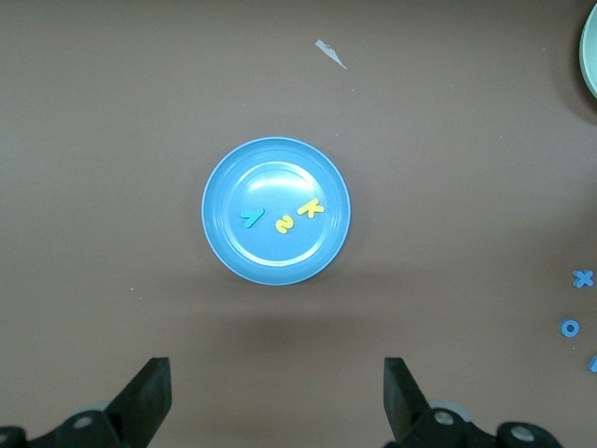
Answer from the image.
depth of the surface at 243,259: 49.4 centimeters
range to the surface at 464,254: 51.1 centimeters
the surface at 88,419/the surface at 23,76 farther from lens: The surface at 23,76
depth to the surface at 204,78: 49.0 centimeters
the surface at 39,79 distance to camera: 48.7 centimeters
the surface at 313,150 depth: 47.3 centimeters
